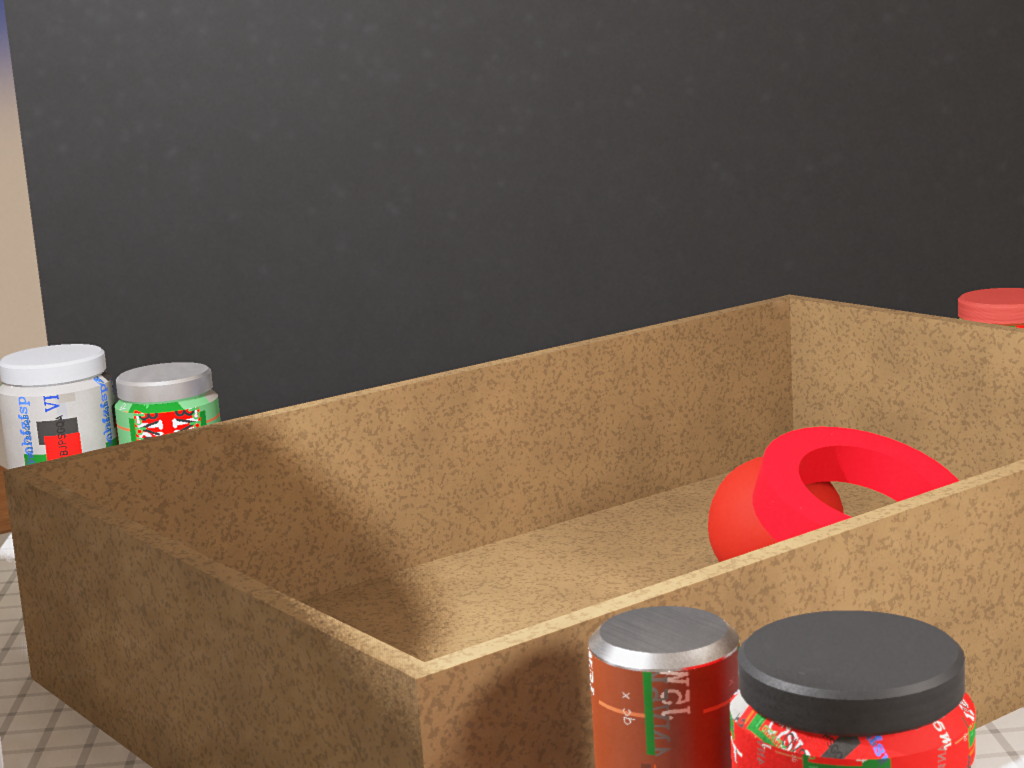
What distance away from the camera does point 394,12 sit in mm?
1400

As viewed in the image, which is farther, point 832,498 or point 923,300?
point 923,300

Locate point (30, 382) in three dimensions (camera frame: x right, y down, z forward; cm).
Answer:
(-32.1, -0.1, 114.8)

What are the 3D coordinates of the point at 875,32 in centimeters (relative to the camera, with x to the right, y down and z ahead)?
(30.1, -29.1, 142.9)

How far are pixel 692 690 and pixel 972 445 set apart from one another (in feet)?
2.023

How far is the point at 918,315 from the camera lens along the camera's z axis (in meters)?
1.169

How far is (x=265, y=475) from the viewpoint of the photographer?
101.3 cm

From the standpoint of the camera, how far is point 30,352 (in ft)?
3.906

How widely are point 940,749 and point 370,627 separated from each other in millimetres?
509

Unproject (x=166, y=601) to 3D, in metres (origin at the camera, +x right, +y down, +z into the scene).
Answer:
(-0.157, 0.099, 0.781)

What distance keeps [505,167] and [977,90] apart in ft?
1.316

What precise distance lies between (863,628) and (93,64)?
100.0 centimetres

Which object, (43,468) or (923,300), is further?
(923,300)

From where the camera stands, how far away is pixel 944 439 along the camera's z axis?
3.821ft

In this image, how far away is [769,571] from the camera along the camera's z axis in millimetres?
715

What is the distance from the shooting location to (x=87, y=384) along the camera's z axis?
1160 millimetres

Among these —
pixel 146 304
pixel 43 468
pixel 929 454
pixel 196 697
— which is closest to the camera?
pixel 196 697

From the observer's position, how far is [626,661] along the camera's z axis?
1.926 feet

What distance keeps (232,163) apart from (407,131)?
146 millimetres

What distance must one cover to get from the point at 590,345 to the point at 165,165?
45.6cm

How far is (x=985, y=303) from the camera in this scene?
1.191 metres

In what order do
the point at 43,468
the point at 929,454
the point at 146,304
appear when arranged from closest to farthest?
the point at 43,468, the point at 929,454, the point at 146,304
